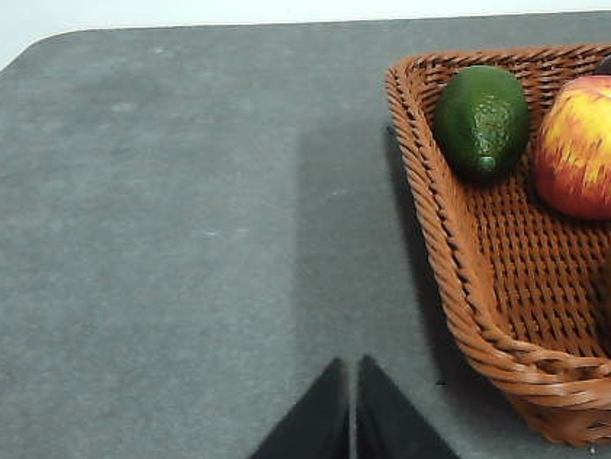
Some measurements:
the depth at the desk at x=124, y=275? 34.4 cm.
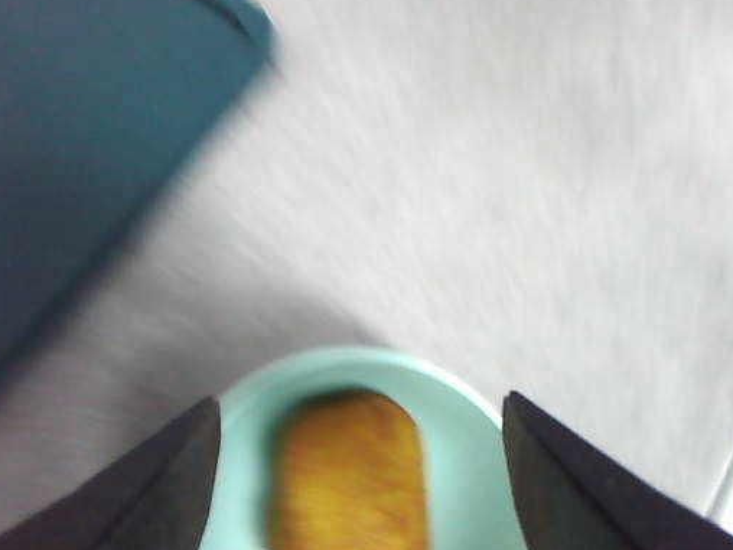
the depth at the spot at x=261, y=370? 26.6 cm.
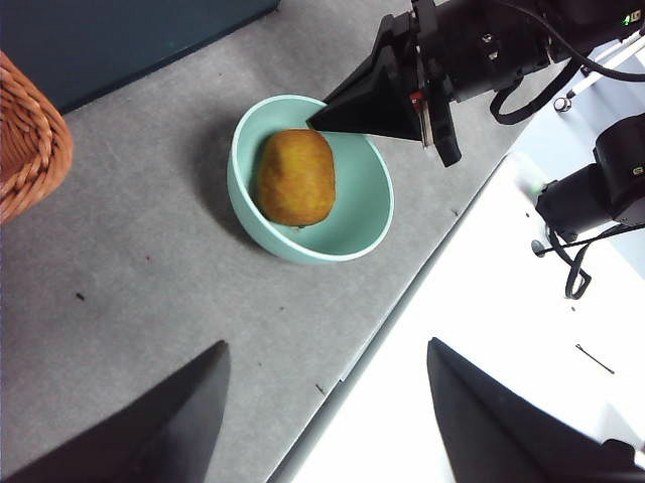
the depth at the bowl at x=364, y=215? 32.6 cm.
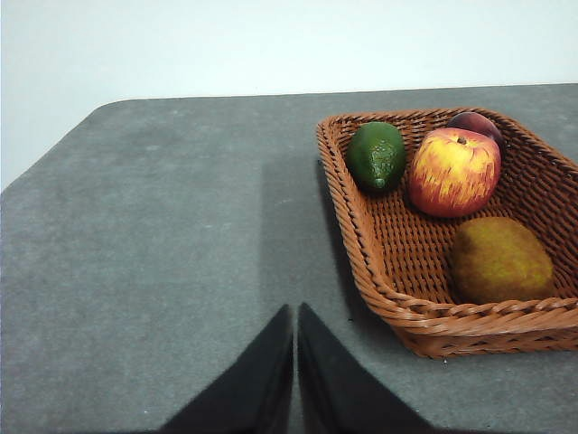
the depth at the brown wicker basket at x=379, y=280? 21.3 cm.
